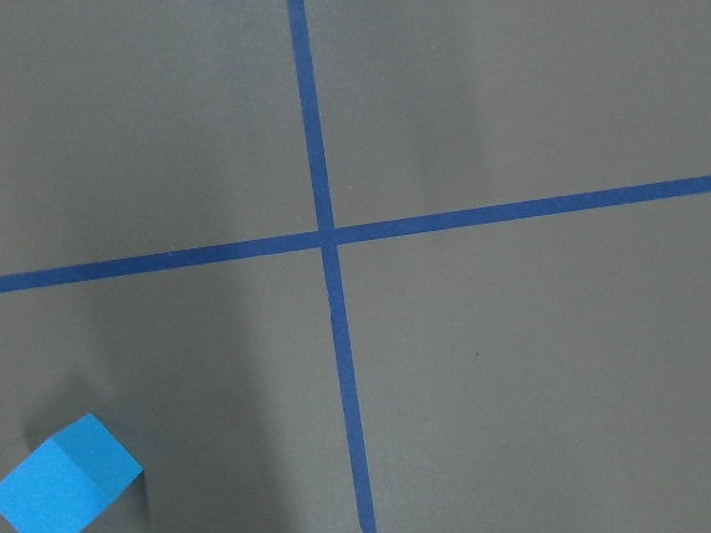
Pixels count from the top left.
A gripper closing on the blue block needs an opening of about 46 mm.
